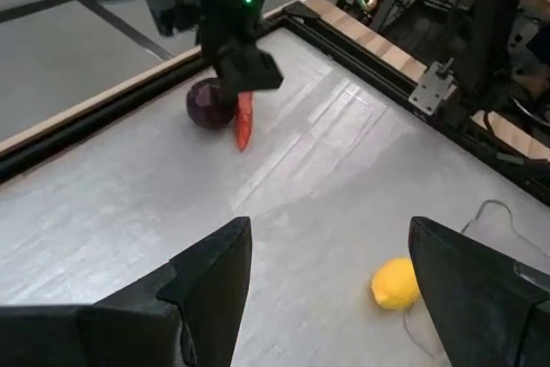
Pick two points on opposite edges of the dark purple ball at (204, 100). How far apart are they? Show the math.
Physical size: about 6.4 cm
Edges: (192, 86), (227, 124)
Apparent size = sqrt((227 - 192)^2 + (124 - 86)^2) = 52 px
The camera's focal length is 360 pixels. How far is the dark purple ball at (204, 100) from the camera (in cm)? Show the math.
Distance = focal length * physical size / apparent size = 360 * 6.4 / 52 = 44.3 cm
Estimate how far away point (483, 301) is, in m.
0.070
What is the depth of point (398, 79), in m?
0.688
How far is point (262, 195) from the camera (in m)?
0.445
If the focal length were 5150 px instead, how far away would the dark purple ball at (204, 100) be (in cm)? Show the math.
Distance = focal length * physical size / apparent size = 5150 * 6.4 / 52 = 633.8 cm
